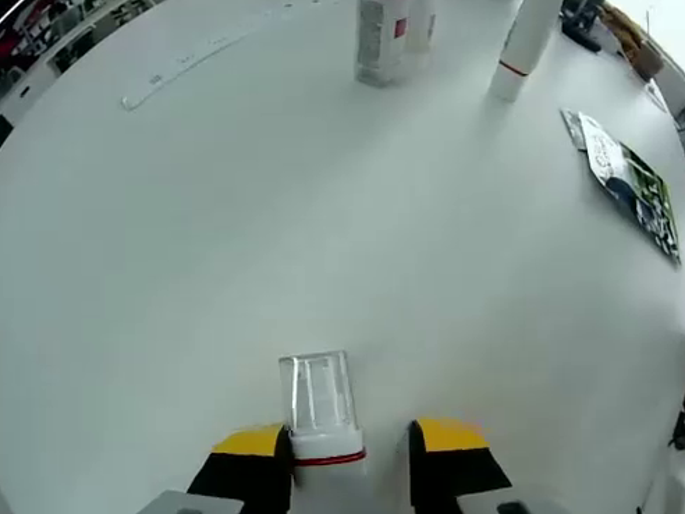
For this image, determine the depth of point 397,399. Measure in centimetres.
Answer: 12.1
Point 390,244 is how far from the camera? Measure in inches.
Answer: 5.9
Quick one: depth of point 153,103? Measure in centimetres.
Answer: 21.0
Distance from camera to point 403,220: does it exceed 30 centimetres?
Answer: No.
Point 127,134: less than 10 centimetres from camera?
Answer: No.
